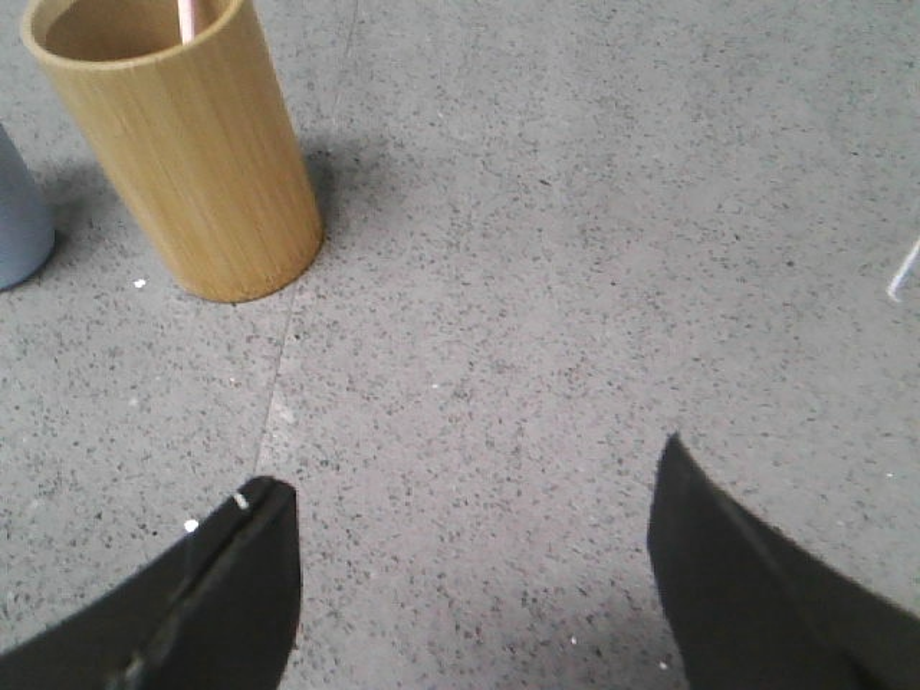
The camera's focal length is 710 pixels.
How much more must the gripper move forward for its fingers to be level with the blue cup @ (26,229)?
24.1 centimetres
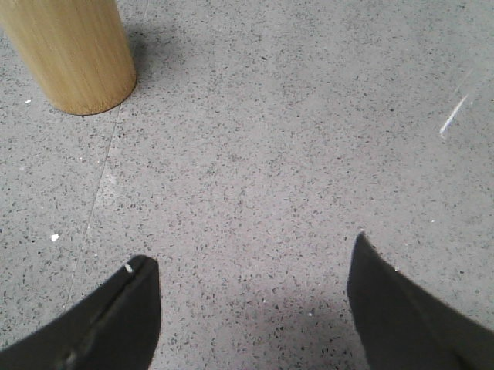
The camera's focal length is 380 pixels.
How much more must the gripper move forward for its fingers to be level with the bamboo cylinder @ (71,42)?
17.8 centimetres
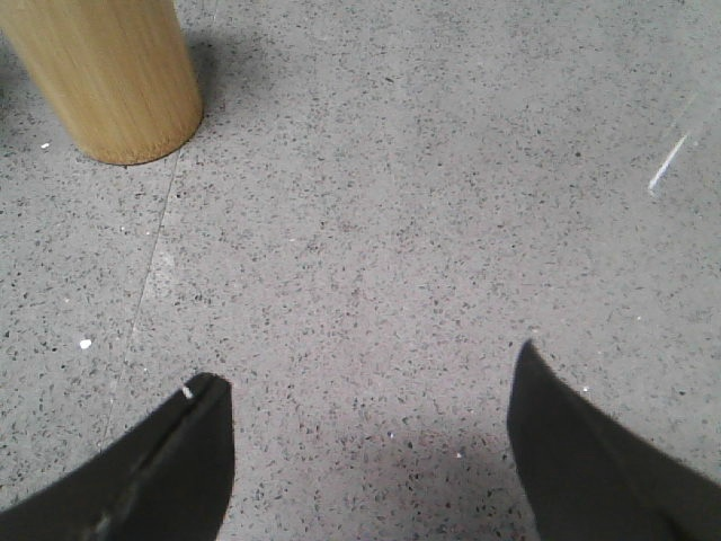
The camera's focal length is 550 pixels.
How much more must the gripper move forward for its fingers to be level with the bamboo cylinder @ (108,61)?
17.9 centimetres
